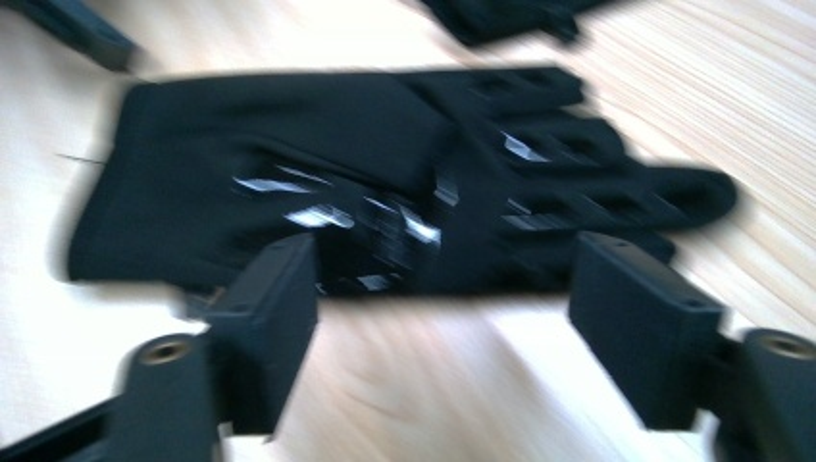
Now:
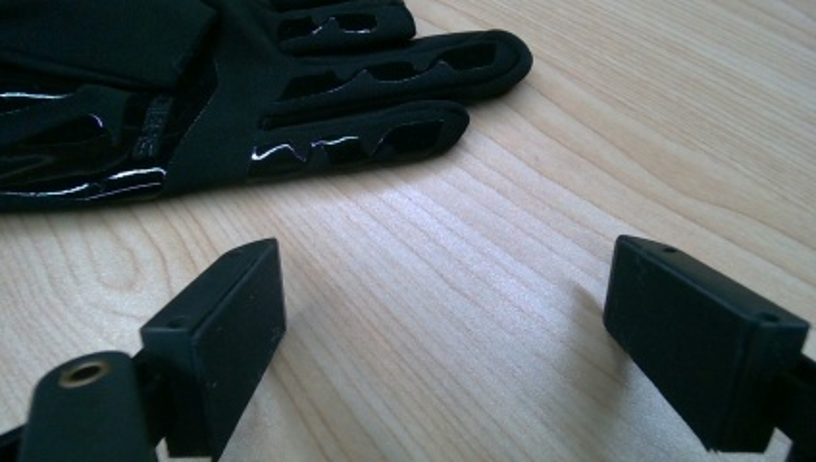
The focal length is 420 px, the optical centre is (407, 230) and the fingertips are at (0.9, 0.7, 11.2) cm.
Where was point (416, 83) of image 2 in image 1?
[632, 213]
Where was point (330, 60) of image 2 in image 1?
[551, 181]
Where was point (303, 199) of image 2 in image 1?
[518, 312]
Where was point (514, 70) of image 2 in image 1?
[722, 207]
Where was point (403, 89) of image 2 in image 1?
[620, 218]
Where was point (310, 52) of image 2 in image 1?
[533, 172]
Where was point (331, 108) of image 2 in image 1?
[557, 229]
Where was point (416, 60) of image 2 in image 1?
[630, 190]
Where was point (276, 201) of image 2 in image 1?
[494, 312]
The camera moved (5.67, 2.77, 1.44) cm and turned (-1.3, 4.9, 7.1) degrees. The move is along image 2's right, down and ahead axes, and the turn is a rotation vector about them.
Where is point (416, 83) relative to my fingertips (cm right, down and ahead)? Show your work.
In image 1: (632, 213)
Lens distortion: small
Without the rotation = (632, 213) rotated by (1.3, -4.9, -7.1) degrees = (584, 180)
Disparity in x = 584 - 416 = 168 px
Pixels from centre = 584 - 407 = 177 px
Depth = (focal length · move right - pixels from centre · move ahead) / disparity = (420 · 5.67 - 177 · 1.44) / 168 = (2381.4 - 254.88) / 168 = 2126.52 / 168 = 12.7 cm
Right of the camera = (x - centre x) · depth / focal length = (416 - 407) · 12.7 / 420 = 0.3 cm
Down from the camera = (y - centre y) · depth / focal length = (83 - 230) · 12.7 / 420 = -4.4 cm
Offset = (right, down, depth) - fingertips = (0.3, -4.4, 12.7) - (0.9, 0.7, 11.2) = (-0.6, -5.1, 1.5) cm
Between the fingers? no
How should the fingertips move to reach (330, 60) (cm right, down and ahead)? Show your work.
In image 1: (551, 181)
Lens distortion: small
Without the rotation = (551, 181) rotated by (1.3, -4.9, -7.1) degrees = (505, 158)
Disparity in x = 505 - 330 = 175 px
Pixels from centre = 505 - 407 = 98 px
Depth = (focal length · move right - pixels from centre · move ahead) / disparity = (420 · 5.67 - 98 · 1.44) / 175 = (2381.4 - 141.12) / 175 = 2240.28 / 175 = 12.8 cm
Right of the camera = (x - centre x) · depth / focal length = (330 - 407) · 12.8 / 420 = -2.3 cm
Down from the camera = (y - centre y) · depth / focal length = (60 - 230) · 12.8 / 420 = -5.2 cm
Offset = (right, down, depth) - fingertips = (-2.3, -5.2, 12.8) - (0.9, 0.7, 11.2) = (-3.2, -5.9, 1.6) cm
Between the fingers? no
